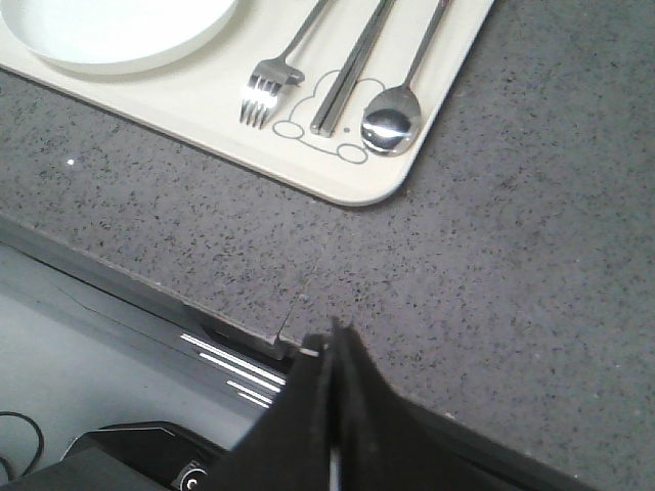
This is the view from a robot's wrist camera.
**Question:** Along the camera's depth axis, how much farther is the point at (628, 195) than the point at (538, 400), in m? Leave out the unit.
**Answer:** 0.052

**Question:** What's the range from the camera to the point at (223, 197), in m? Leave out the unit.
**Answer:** 0.313

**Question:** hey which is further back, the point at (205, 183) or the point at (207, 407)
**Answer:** point at (207, 407)

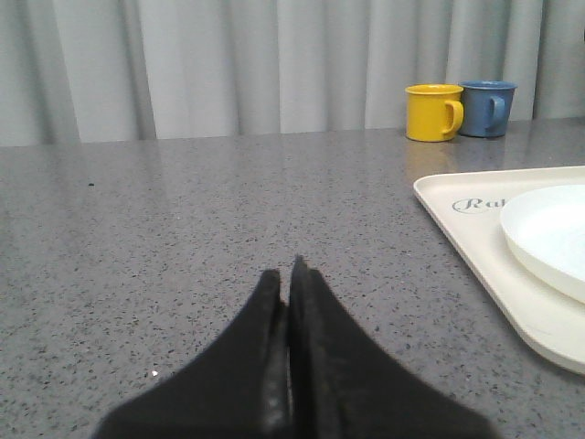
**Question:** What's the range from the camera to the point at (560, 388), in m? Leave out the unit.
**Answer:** 0.205

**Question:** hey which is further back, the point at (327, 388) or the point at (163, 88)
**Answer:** point at (163, 88)

